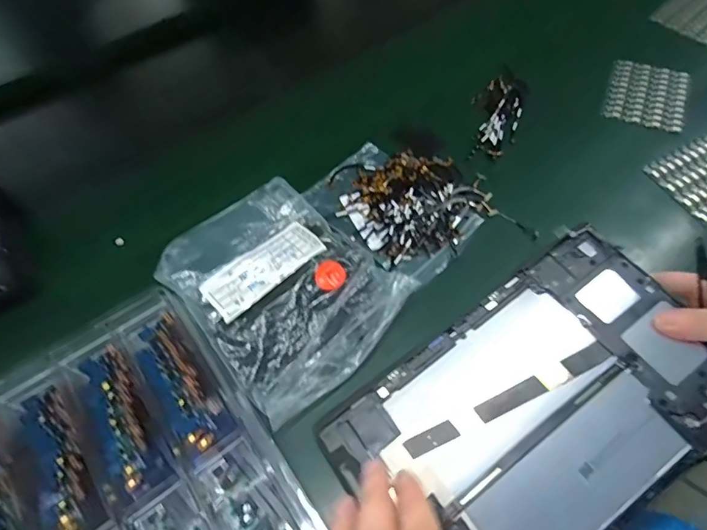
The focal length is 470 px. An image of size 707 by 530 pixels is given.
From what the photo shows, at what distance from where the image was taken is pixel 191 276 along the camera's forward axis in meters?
0.372

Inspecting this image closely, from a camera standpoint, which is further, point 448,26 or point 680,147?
point 448,26

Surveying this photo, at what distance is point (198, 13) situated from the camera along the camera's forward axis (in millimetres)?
1575

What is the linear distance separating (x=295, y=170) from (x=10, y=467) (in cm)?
169.1

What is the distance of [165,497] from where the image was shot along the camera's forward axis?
0.985ft

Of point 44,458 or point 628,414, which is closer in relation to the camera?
point 628,414

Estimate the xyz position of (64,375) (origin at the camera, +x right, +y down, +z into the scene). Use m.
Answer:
(-0.203, 0.078, 0.354)

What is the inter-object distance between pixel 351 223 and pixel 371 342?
12.2 centimetres

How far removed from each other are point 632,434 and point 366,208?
275 millimetres

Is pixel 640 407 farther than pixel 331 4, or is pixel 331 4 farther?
pixel 331 4

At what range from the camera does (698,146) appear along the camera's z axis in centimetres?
43.8

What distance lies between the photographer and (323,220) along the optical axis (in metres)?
0.426

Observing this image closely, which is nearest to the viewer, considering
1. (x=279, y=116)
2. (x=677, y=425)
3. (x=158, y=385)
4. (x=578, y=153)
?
(x=677, y=425)

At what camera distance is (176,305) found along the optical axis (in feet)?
1.208

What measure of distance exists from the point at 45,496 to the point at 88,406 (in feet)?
0.185

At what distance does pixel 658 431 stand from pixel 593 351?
57 millimetres

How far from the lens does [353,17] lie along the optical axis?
62.61 inches

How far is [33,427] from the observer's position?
33.7 centimetres

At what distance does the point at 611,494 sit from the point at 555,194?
358 mm

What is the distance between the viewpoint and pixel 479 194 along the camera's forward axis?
0.434m

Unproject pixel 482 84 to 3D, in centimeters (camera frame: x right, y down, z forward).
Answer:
(15.2, -21.1, 53.9)

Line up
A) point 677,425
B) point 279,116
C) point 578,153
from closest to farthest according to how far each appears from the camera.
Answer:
point 677,425
point 578,153
point 279,116

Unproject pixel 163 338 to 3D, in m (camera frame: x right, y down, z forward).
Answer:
(-0.140, 0.055, 0.365)
